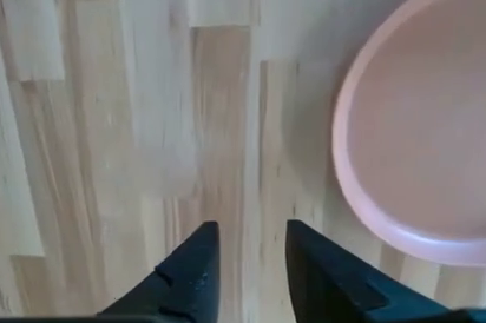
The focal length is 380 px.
[request] The pale peach plate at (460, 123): nearer than 11 in to the end effector's fingertips? Reply YES or NO.
[reply] YES.
